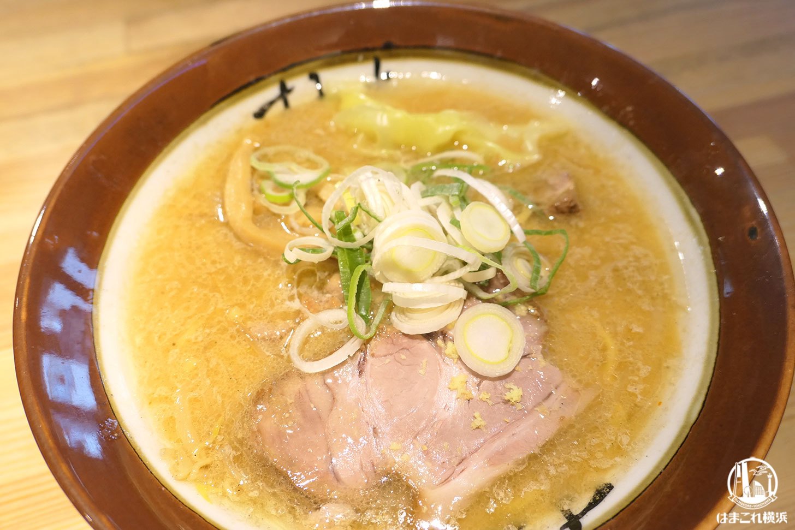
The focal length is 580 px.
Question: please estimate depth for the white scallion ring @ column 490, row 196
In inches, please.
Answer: 6.7 in

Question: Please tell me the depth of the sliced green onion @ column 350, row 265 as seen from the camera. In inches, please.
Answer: 6.4 in

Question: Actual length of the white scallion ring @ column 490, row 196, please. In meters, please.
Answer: 0.033 m

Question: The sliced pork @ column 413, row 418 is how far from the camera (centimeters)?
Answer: 15.0 cm

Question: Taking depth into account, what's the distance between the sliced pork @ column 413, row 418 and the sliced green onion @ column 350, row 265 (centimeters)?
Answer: 4.5 cm

